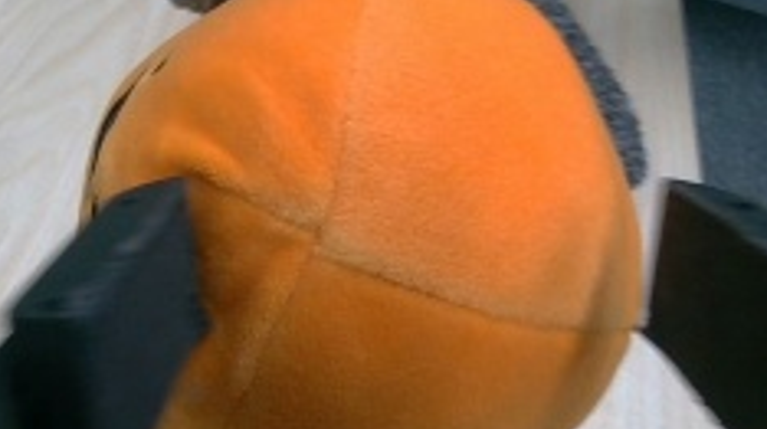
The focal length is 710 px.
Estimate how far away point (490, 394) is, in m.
0.093
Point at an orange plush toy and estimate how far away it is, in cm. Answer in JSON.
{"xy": [368, 109], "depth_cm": 8.5}
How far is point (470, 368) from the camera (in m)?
0.088
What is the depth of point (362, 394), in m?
0.087
